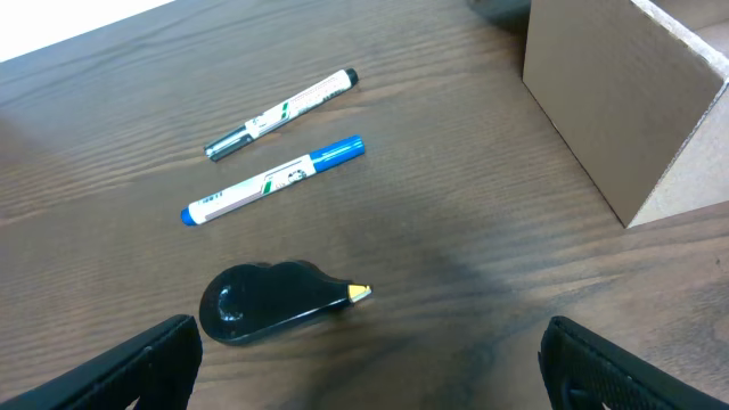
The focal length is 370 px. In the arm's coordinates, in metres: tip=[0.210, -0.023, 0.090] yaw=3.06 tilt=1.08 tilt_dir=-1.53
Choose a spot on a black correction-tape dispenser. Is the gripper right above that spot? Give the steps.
Black correction-tape dispenser: at (262, 297)
Spot straight below the gripper: (412, 394)
Gap right in the image: about -0.078 m
Gap up in the image: about 0.048 m
Image right, in the arm's axes = (cos(yaw), sin(yaw)) = (cos(3.06), sin(3.06)) = (-0.997, 0.082)
Image up, in the arm's axes = (-sin(yaw), cos(yaw)) = (-0.082, -0.997)
Move = gap right * image right + gap up * image up = -0.078 * (-0.997, 0.082) + 0.048 * (-0.082, -0.997) = (0.074, -0.054) m
New position = tip + move = (0.210, -0.023) + (0.074, -0.054) = (0.284, -0.077) m
Distance to move = sqrt(0.074^2 + (-0.054)^2) = 0.092 m
Lined up (within 0.02 m)? 0.092 >= 0.02, so no
